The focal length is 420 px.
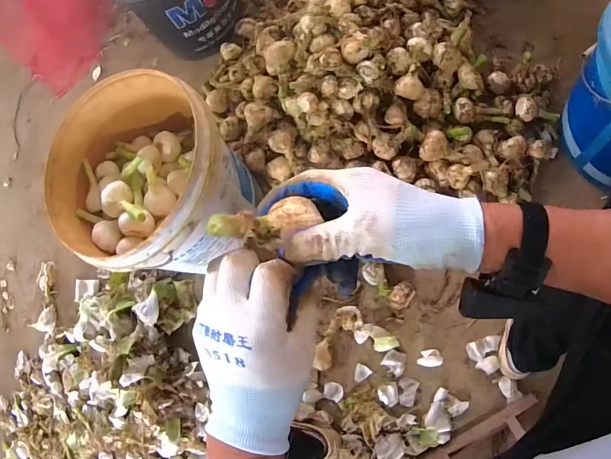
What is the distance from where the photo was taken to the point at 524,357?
610 millimetres

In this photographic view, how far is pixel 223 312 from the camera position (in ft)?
0.904

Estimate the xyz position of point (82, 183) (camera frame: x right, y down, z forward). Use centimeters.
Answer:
(-42.7, -7.6, 70.6)

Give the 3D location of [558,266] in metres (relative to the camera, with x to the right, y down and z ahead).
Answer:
(0.185, 0.032, 0.265)

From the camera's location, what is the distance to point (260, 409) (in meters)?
0.271

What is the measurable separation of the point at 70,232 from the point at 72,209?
8.3cm

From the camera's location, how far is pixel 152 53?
1135 mm

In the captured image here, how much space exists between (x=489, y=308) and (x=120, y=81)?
0.667 meters

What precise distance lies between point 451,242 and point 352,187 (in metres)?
0.083

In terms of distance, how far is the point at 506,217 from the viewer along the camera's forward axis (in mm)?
270

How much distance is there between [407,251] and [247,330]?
122mm

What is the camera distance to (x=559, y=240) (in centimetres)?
25.8

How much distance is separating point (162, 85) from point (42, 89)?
896mm

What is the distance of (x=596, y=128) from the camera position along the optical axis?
0.648 metres

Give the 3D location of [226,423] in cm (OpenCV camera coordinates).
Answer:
(-6.1, 14.6, 28.5)

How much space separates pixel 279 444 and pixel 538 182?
793 mm

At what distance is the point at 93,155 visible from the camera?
2.309 ft

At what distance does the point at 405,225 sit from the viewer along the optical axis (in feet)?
0.922
